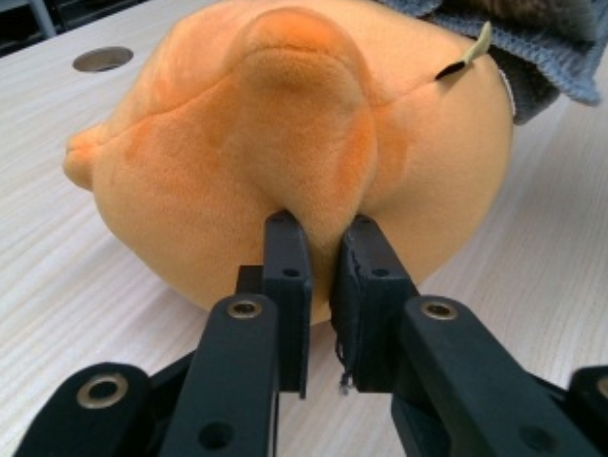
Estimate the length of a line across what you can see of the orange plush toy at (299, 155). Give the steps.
True size ≈ 10.1 cm
Opposite edges: (176, 290), (422, 21)
Size in pixels = sqrt((422 - 176)^2 + (290 - 21)^2) = 365 px
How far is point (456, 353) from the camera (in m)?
0.060
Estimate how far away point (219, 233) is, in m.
0.108
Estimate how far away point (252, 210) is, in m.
0.101
